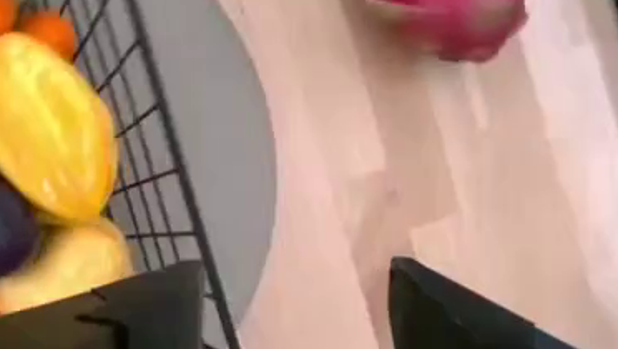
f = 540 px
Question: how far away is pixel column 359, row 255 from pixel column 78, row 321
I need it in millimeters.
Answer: 326 millimeters

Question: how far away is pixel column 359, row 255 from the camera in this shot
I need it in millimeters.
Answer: 388 millimeters

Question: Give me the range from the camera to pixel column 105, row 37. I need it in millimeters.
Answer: 331 millimeters

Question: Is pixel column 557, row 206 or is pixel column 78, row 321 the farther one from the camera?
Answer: pixel column 557, row 206

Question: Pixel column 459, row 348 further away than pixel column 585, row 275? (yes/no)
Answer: no

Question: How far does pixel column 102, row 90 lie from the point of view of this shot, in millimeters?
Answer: 328 millimeters

